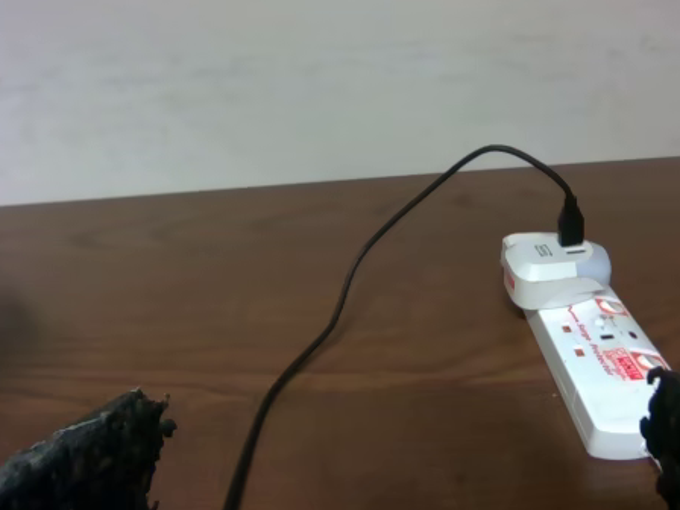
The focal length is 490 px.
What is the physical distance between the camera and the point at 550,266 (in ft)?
1.03

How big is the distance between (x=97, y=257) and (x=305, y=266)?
8.77 inches

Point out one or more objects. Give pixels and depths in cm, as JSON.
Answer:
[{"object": "pale wall", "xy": [365, 72], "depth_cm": 55.8}]

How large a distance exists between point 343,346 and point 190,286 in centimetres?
17.1

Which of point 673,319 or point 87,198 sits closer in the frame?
point 673,319

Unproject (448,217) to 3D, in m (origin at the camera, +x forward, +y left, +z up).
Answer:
(0.501, -0.113, 0.038)

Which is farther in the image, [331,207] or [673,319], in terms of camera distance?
[331,207]

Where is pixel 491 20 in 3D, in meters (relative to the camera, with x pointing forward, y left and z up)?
(0.520, -0.165, 0.256)

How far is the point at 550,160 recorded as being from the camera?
0.60 m

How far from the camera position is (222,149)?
0.62 m

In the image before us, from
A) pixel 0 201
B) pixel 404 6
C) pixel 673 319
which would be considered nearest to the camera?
pixel 673 319

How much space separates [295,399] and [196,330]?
119mm

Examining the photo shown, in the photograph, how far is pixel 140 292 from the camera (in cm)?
45.6

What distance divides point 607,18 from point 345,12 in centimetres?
28.8

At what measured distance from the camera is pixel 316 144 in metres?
0.61

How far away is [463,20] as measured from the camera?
522mm

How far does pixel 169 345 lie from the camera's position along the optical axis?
38.8 cm

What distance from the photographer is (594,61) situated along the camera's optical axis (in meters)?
0.53
